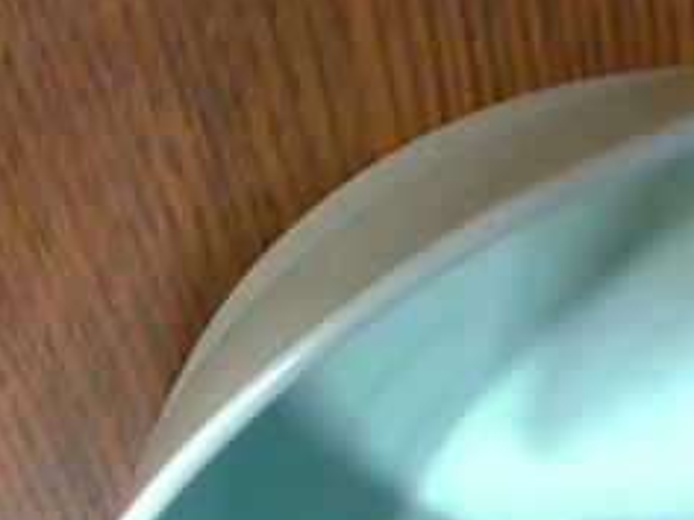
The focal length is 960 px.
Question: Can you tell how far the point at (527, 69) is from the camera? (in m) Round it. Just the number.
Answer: 0.10

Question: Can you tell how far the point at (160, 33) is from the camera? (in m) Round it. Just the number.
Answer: 0.09

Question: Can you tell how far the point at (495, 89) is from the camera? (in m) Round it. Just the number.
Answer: 0.10

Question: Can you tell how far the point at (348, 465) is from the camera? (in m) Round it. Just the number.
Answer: 0.11

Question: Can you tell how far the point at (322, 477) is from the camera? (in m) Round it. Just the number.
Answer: 0.11

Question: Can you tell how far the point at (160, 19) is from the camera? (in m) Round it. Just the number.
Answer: 0.09

